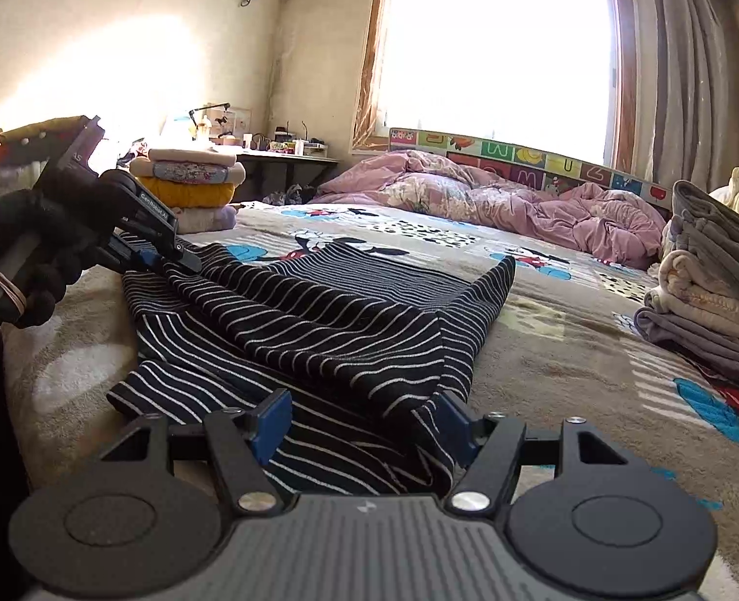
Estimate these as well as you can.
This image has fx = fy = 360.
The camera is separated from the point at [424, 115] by 1.85 metres.
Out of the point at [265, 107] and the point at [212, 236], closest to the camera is the point at [212, 236].
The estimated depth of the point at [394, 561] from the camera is 0.04 metres.
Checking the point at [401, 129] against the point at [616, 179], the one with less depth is the point at [616, 179].
